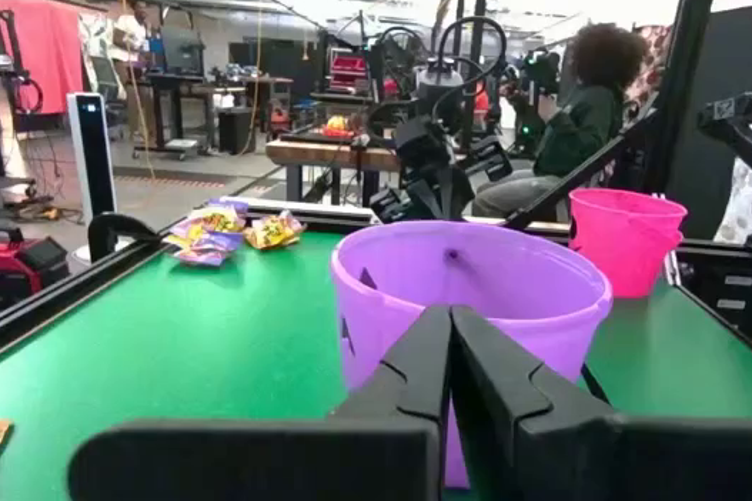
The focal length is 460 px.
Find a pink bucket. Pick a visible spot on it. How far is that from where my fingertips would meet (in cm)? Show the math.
Where the fingertips would meet: at (454, 329), depth: about 11.0 cm
Pink bucket: at (628, 221), depth: about 54.7 cm
Ahead = object depth - fingertip depth = 54.7 - 11.0 = 43.7 cm
Right of the fingertips: about 24.8 cm
Down from the fingertips: about -5.0 cm
Distance = sqrt(ahead^2 + right^2 + down^2) = sqrt(43.7^2 + 24.8^2 + (-5.0)^2) = 50.5 cm
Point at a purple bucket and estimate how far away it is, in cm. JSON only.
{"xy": [434, 263], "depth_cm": 38.4}
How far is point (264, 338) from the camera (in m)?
0.451
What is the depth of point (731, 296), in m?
0.784
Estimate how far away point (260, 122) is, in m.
4.756
